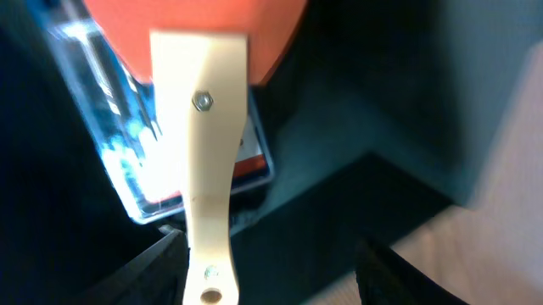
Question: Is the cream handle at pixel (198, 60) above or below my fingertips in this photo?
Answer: above

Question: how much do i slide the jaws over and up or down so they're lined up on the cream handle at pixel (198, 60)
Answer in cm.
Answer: 2.5 centimetres left; 5.9 centimetres up

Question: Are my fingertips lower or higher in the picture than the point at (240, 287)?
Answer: higher

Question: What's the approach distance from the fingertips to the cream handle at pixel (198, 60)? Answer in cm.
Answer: 2.9 centimetres

